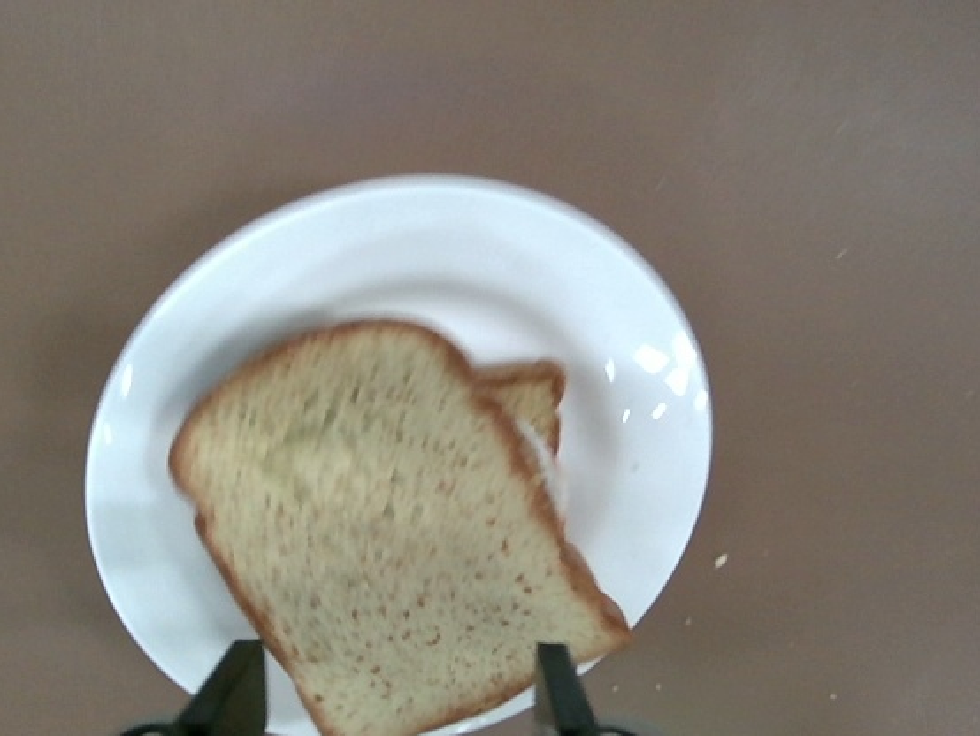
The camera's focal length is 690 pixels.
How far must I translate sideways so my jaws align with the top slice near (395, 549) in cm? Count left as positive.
0.6

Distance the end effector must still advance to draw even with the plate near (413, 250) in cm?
7.1

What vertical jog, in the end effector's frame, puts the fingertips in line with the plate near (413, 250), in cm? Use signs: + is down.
-11.0

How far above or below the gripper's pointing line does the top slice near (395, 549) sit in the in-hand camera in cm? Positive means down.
-1.4

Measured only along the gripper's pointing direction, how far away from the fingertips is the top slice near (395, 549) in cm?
5.9

